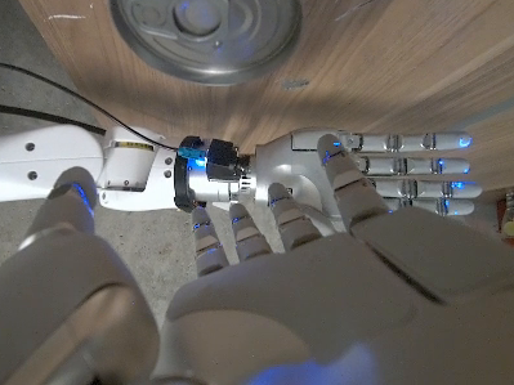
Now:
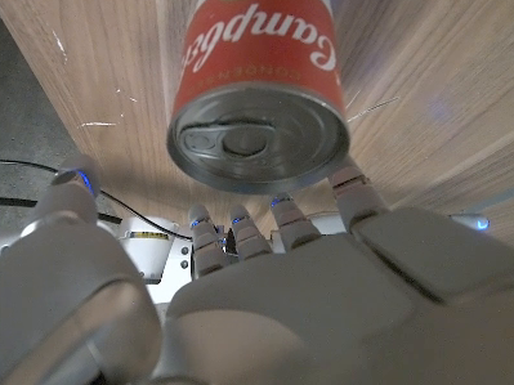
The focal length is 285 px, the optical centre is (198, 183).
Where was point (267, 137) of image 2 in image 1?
[220, 9]
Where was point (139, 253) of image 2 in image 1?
[123, 162]
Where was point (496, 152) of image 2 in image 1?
[487, 63]
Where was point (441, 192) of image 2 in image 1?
[425, 108]
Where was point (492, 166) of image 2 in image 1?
[480, 79]
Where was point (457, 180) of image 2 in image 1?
[443, 95]
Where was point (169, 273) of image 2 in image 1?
[153, 182]
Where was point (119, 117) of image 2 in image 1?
[88, 9]
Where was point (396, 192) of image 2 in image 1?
[380, 107]
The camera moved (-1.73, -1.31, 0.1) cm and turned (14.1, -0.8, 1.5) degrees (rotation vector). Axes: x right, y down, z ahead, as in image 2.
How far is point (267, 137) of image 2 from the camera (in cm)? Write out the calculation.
In image 1: (220, 9)
Lens distortion: small, but non-square pixels can throw off triangulation
Depth by eye ≈ 10.0 cm
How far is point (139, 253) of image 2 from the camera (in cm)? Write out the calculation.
In image 1: (123, 162)
Lens distortion: small, but non-square pixels can throw off triangulation
Depth by eye ≈ 35.6 cm
